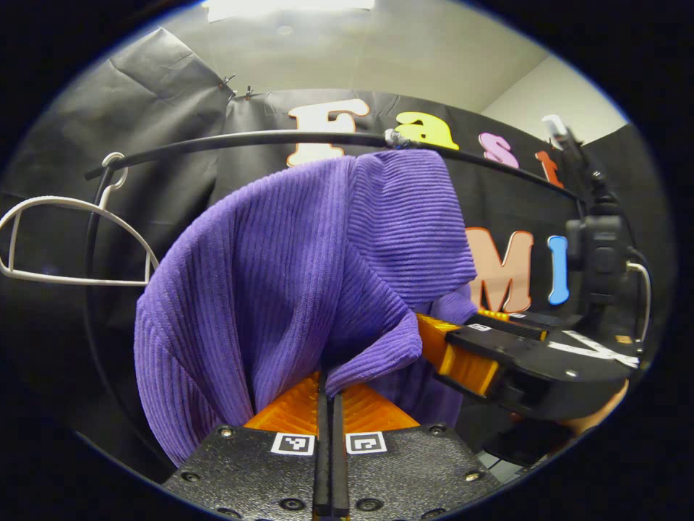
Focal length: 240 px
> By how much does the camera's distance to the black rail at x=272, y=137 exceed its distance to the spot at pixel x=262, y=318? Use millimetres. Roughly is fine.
99mm
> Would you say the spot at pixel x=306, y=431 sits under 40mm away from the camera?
no
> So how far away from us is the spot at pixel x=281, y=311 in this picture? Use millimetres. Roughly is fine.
101mm
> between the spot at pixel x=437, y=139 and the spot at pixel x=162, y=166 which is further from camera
the spot at pixel x=437, y=139
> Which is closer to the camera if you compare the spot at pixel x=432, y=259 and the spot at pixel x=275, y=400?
the spot at pixel x=275, y=400
